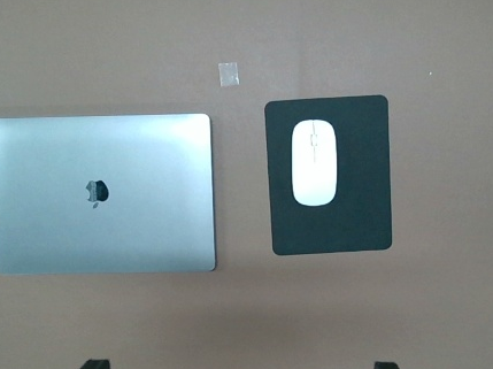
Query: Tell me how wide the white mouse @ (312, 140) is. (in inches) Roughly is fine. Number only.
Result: 2
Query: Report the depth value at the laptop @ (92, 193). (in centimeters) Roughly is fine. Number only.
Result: 59
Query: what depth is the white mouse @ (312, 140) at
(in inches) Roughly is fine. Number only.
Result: 23
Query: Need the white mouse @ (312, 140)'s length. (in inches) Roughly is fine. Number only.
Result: 4
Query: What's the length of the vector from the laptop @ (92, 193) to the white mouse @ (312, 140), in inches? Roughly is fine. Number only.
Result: 12
